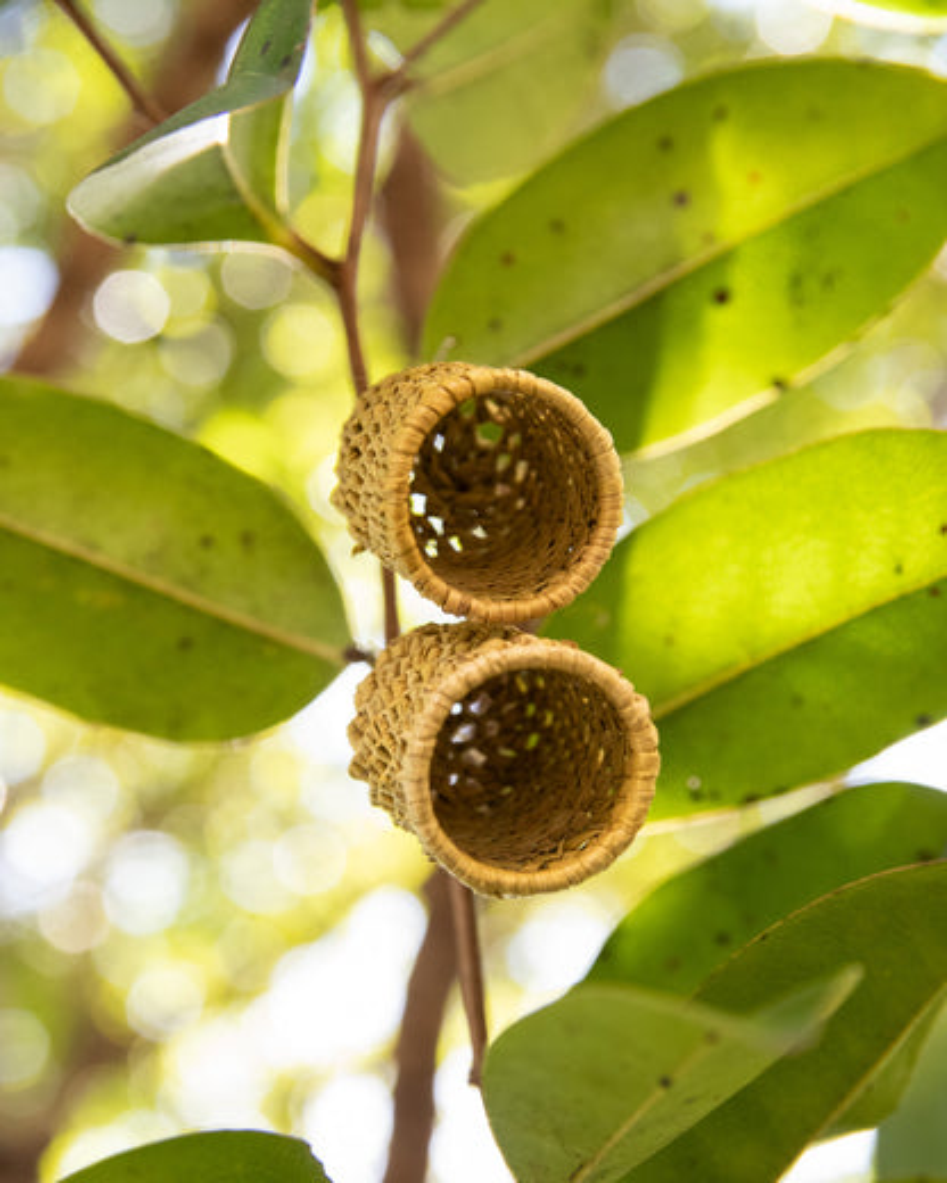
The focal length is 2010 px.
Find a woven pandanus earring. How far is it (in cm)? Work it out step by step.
Position in the image: (506, 754)
Edge pixels: (360, 685), (643, 820)
Size in pixels = sqrt((643 - 360)^2 + (820 - 685)^2) = 314 px
Real size ≈ 3.3 cm
Depth = focal length * real size / size in pixels = 2010 * 3.3 / 314 = 21.1 cm
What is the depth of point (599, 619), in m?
0.249
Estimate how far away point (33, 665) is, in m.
0.249
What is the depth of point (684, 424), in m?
0.262
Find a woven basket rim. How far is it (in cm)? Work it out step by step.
Position in the image: (406, 458)
Edge pixels: (451, 365), (545, 615)
Size in pixels = sqrt((545 - 451)^2 + (615 - 365)^2) = 267 px
Real size ≈ 2.8 cm
Depth = focal length * real size / size in pixels = 2010 * 2.8 / 267 = 21.1 cm
